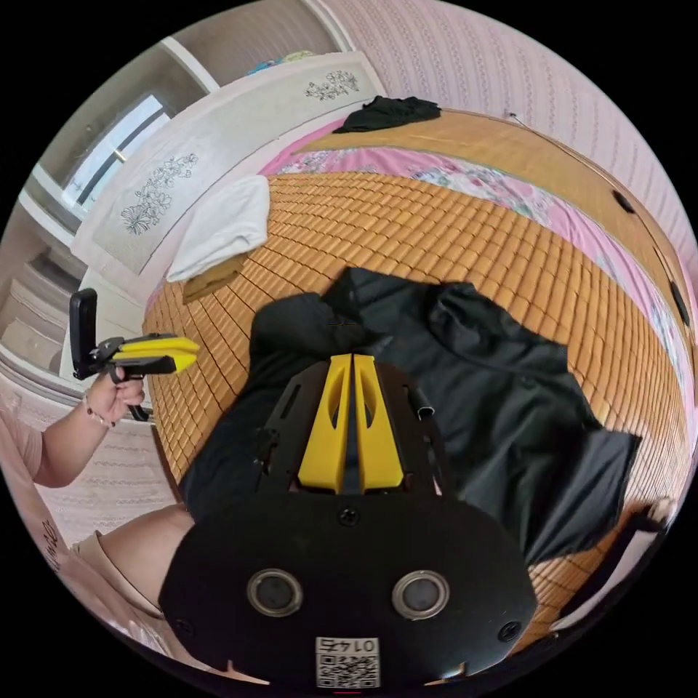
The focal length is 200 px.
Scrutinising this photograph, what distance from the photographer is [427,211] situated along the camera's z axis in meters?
0.290

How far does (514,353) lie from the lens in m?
0.179

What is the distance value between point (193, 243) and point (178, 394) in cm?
35.6

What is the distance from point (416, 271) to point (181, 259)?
51.4 cm

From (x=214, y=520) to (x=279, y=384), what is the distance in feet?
0.749

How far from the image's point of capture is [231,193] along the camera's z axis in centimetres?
38.9

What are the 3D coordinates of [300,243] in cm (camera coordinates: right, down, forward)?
(-9.3, -21.7, 35.1)

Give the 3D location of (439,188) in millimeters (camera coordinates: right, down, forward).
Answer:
(181, -335, 303)

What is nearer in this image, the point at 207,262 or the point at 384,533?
the point at 384,533

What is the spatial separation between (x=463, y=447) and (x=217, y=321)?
0.456 meters

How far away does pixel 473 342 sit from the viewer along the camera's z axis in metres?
0.200

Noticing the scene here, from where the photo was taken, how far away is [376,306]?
25.0cm

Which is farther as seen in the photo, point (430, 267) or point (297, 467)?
point (430, 267)

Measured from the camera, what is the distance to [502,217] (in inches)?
9.57

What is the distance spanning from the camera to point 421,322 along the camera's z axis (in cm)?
23.0

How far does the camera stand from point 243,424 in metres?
0.258

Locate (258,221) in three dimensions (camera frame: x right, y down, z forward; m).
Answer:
(-0.191, -0.285, 0.352)

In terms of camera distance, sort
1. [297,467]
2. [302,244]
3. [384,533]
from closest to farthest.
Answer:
[384,533]
[297,467]
[302,244]

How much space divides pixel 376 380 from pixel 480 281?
23.3 centimetres

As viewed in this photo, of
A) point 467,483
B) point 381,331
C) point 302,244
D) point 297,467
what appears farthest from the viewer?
point 302,244

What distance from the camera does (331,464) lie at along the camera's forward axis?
0.204 ft

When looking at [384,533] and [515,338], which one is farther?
[515,338]

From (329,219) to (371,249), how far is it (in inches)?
5.55
